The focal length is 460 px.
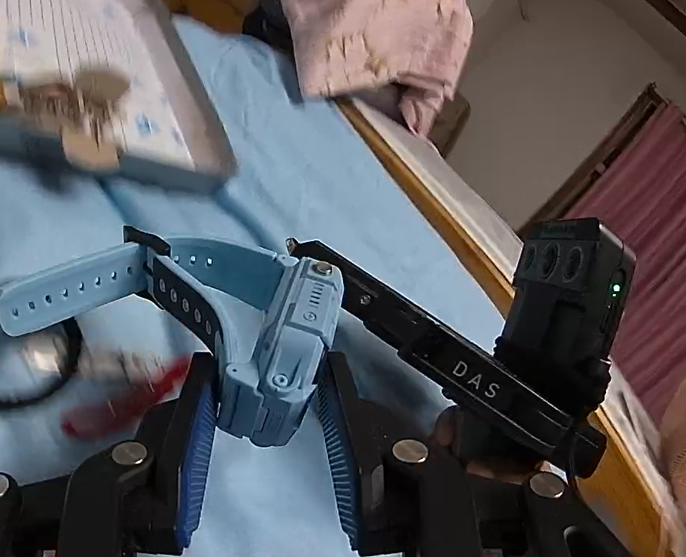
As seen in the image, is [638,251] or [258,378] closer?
[258,378]

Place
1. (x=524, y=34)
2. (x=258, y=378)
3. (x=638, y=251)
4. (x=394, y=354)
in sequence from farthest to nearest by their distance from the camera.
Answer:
(x=524, y=34)
(x=638, y=251)
(x=394, y=354)
(x=258, y=378)

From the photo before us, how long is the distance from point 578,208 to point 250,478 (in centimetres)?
275.8

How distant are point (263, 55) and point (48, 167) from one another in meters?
0.40

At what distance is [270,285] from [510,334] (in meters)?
0.15

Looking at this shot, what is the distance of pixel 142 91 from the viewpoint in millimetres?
314

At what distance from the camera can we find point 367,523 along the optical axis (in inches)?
2.83

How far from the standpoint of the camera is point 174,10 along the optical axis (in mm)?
755

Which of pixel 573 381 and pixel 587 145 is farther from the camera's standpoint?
pixel 587 145

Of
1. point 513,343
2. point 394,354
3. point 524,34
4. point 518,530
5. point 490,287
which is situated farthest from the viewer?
point 524,34

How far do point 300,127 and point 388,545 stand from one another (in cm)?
44.7

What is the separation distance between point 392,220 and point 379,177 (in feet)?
0.29

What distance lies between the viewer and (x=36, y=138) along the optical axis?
176 mm

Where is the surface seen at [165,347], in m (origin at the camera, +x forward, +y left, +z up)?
(0.187, 0.076, -0.031)

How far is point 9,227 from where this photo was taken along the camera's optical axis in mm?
160

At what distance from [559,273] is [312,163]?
0.28 meters

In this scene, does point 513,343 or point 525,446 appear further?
point 513,343

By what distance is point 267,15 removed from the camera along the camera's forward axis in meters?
0.61

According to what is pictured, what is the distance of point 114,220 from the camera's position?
221 mm

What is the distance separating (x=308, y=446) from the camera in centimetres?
21.4

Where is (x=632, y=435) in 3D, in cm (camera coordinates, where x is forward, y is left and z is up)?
(50.1, -39.4, -21.0)

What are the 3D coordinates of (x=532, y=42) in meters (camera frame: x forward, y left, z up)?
(2.509, -1.278, 1.463)

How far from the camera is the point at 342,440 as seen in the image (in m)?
0.09
